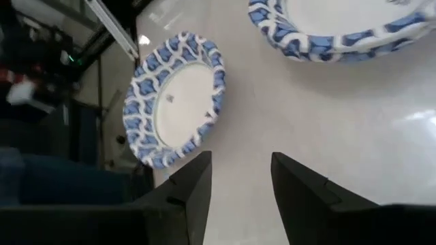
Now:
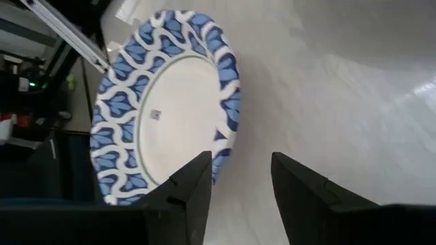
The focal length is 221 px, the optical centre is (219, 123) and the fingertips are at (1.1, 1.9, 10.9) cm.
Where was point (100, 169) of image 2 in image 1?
[128, 128]
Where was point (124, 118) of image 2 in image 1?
[148, 97]
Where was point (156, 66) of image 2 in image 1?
[176, 65]
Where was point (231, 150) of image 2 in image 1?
[214, 125]
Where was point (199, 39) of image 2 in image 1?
[207, 56]
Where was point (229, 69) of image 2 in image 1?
[219, 79]
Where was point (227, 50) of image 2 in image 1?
[221, 68]
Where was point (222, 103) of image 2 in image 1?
[212, 97]
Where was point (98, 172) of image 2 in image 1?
[126, 129]
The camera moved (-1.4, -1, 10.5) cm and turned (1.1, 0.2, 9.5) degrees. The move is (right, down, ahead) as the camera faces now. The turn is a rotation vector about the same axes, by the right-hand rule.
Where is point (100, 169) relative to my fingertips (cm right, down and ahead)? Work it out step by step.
Match in image 1: (128, 128)
Lens distortion: small
With the camera's turn undone = (128, 128) rotated by (-1.1, -0.2, -9.5) degrees = (129, 147)
Disparity in x = 129 - 100 = 29 px
Pixels from centre = 129 - 219 = -90 px
Depth = (focal length * move right - pixels from centre * move ahead) / disparity = (221 * (-1.4) - (-90) * 10.5) / 29 = (-309.4 - (-945)) / 29 = 635.6 / 29 = 21.9 cm
Right of the camera ~ -12.0 cm
Down from the camera ~ 4.6 cm
From the fingertips = (right, down, depth) - fingertips = (-12.0, 4.6, 21.9) - (1.1, 1.9, 10.9) = (-13.1, 2.7, 11.0) cm
Between the fingers? no
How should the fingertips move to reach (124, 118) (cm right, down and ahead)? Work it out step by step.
Match in image 1: (148, 97)
Lens distortion: small
With the camera's turn undone = (148, 97) rotated by (-1.1, -0.2, -9.5) degrees = (144, 113)
Disparity in x = 144 - 124 = 20 px
Pixels from centre = 144 - 219 = -75 px
Depth = (focal length * move right - pixels from centre * move ahead) / disparity = (221 * (-1.4) - (-75) * 10.5) / 20 = (-309.4 - (-787.5)) / 20 = 478.1 / 20 = 23.9 cm
Right of the camera = (x - centre x) * depth / focal length = (124 - 219) * 23.9 / 221 = -10.3 cm
Down from the camera = (y - centre y) * depth / focal length = (118 - 123) * 23.9 / 221 = -0.5 cm
From the fingertips = (right, down, depth) - fingertips = (-10.3, -0.5, 23.9) - (1.1, 1.9, 10.9) = (-11.4, -2.4, 13.0) cm
Between the fingers? no
